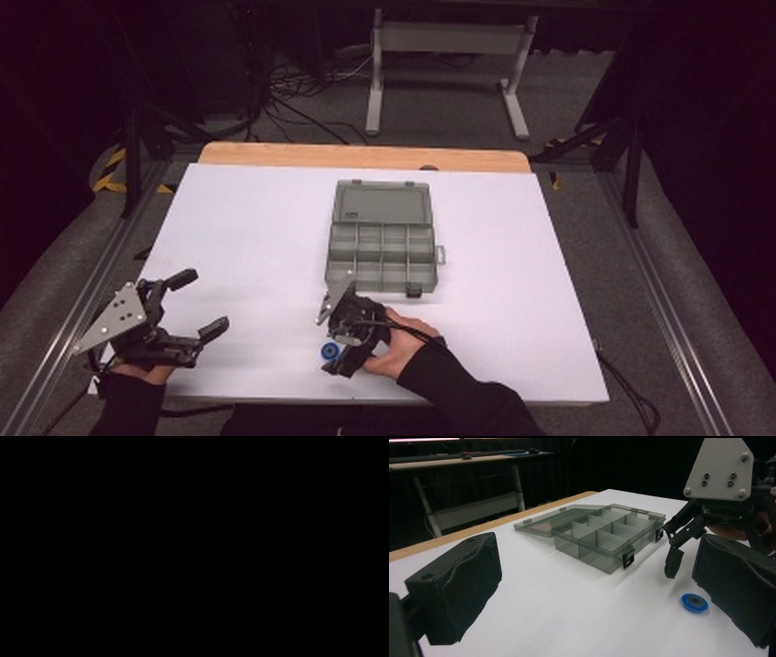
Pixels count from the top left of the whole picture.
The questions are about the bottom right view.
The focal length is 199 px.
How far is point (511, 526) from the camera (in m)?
0.481
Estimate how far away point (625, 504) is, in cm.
62.6
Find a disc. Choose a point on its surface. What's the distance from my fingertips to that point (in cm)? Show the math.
Where the fingertips would meet: at (600, 550), depth ≈ 11.2 cm
Disc: at (695, 602), depth ≈ 24.0 cm
Forward = object depth − fingertip depth = 24.0 − 11.2 = 12.8 cm
Right of the fingertips ≈ 12.7 cm
Down from the fingertips ≈ 6.5 cm
Distance = √(forward² + right² + down²) = √(12.8² + 12.7² + 6.5²) = 19.2 cm
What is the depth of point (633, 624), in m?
0.220
